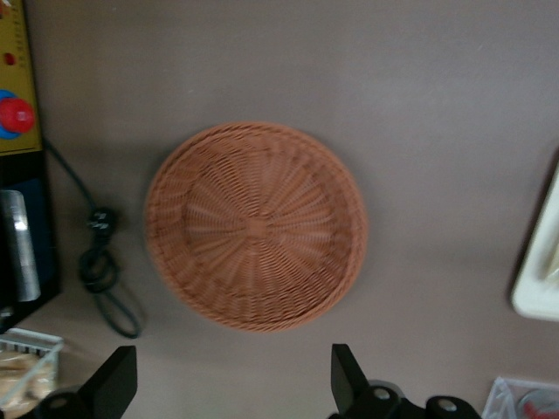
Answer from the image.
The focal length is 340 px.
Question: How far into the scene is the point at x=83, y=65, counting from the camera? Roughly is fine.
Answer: roughly 18 inches

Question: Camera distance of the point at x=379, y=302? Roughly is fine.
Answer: roughly 21 inches

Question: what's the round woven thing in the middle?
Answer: a wicker basket or tray

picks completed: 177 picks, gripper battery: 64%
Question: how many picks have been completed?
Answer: 177 picks have been completed.

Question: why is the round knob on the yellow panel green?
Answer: it's red, not green

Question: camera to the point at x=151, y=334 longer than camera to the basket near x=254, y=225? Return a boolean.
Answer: true

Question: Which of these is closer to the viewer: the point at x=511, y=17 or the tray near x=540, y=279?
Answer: the point at x=511, y=17

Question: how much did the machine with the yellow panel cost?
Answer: i can't tell its price from a photo.

